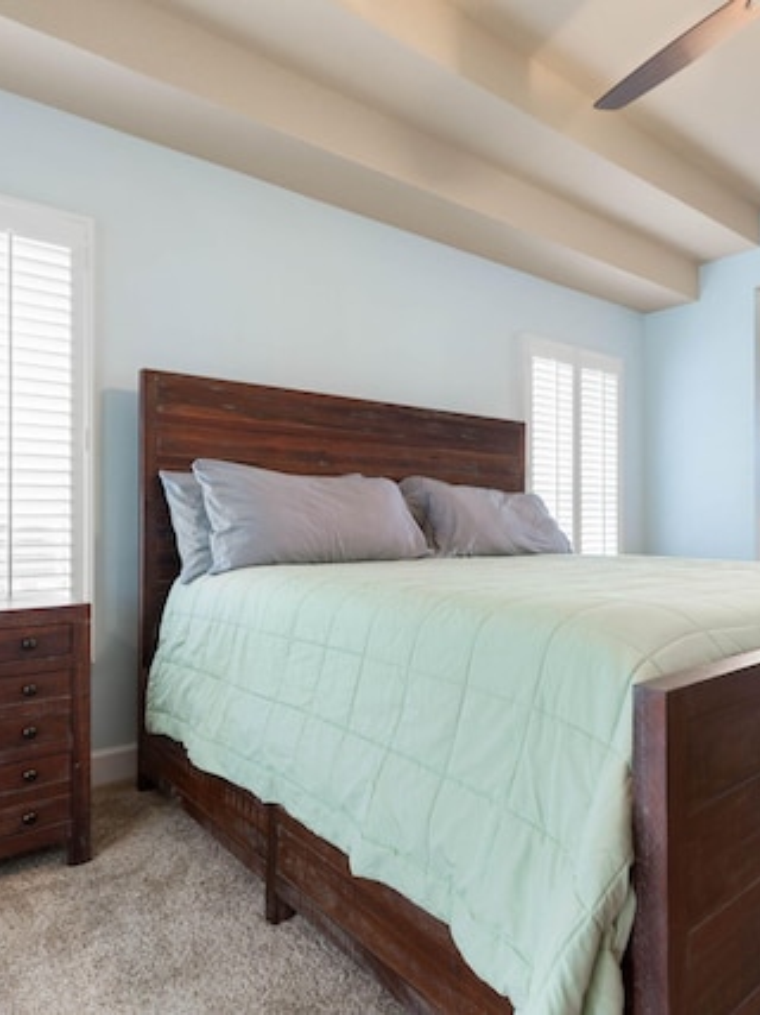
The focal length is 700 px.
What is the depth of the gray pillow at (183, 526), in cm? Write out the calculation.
Endpoints: (179, 471), (198, 578)
Actual size ≈ 38.0 cm
Apparent size = √((198 − 179)² + (578 − 471)²) = 109 px
Depth = focal length × actual size / apparent size = 700 × 38.0 / 109 = 244.0 cm
